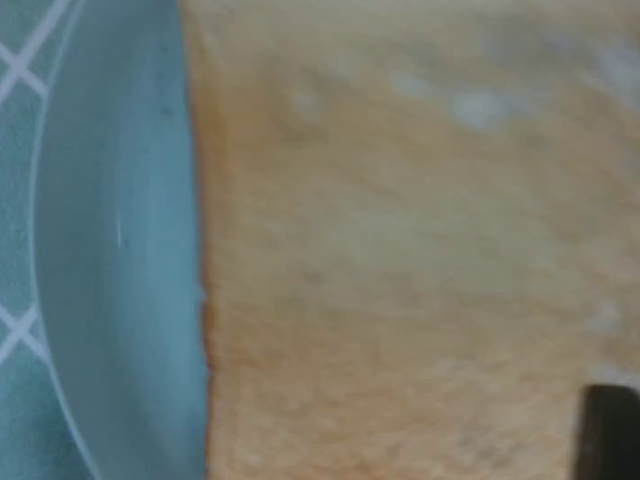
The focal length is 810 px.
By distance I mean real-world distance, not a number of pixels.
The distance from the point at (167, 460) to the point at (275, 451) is 4cm.
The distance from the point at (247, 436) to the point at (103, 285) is 5cm.
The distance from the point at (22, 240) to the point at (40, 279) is 3cm.
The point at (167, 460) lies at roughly 19cm from the camera.
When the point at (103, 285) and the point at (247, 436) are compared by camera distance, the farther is the point at (103, 285).
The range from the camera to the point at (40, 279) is 19cm.
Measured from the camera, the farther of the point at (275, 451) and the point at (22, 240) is the point at (22, 240).
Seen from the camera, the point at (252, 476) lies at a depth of 16cm.
